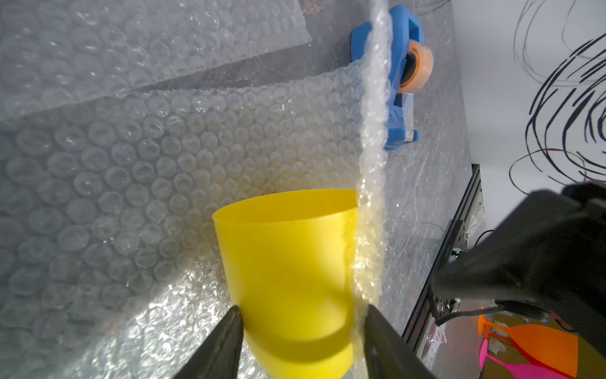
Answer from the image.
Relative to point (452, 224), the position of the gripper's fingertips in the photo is lower.
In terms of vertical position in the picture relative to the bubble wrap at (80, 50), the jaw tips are further down.
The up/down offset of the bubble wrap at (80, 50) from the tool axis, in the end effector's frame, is 10 cm up.
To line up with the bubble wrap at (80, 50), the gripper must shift left.
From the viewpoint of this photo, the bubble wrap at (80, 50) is 9 cm away.
